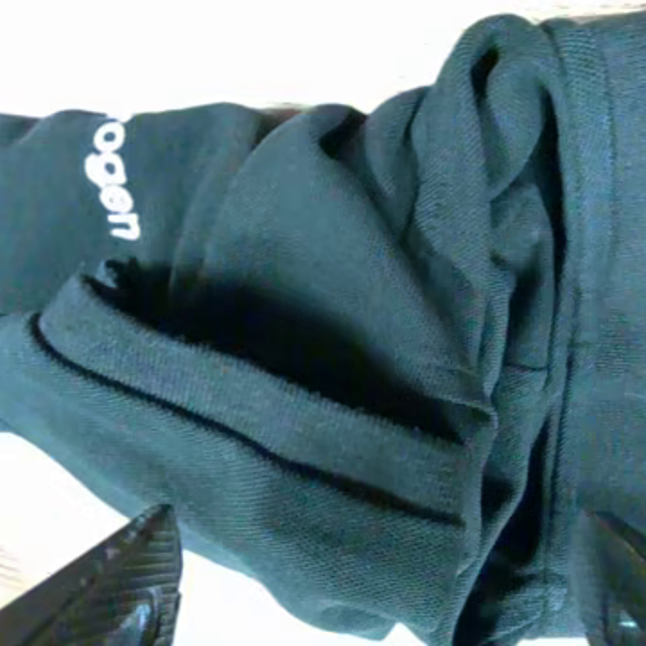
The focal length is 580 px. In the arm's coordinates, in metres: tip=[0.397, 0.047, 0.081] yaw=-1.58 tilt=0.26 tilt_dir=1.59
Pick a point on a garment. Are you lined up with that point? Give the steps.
Garment: at (397, 331)
Going straight down, the gripper lands at: (418, 451)
Offset right in the picture ≈ -0.009 m
Offset up in the picture ≈ 0.017 m
Picture right, in the arm's axes = (cos(yaw), sin(yaw)) = (cos(-1.58), sin(-1.58)) = (-0.009, -1.000)
Picture up, in the arm's axes = (-sin(yaw), cos(yaw)) = (1.000, -0.009)
Move = offset right × picture right + offset up × picture up = -0.009 × (-0.009, -1.000) + 0.017 × (1.000, -0.009) = (0.017, 0.009) m
New position = tip + move = (0.397, 0.047) + (0.017, 0.009) = (0.414, 0.056) m
Distance to move = √(0.017² + 0.009²) = 0.019 m
Lined up (within 0.02 m)? 0.019 < 0.02, so yes
